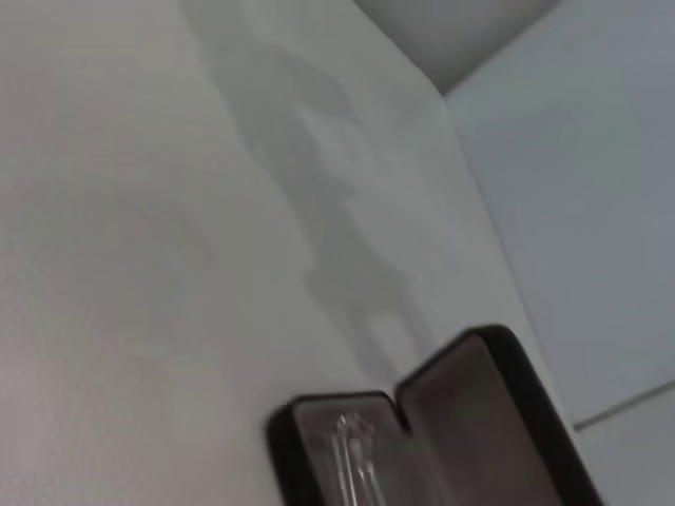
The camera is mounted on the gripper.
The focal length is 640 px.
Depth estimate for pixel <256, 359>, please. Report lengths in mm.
Approx. 241 mm
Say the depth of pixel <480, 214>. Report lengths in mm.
Approx. 567 mm
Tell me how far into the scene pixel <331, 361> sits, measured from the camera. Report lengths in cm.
Approx. 27.6 cm
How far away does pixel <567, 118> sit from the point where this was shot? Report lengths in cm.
Approx. 56.2 cm
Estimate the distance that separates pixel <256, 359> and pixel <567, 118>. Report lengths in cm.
Approx. 42.5 cm
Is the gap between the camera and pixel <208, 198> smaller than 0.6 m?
Yes
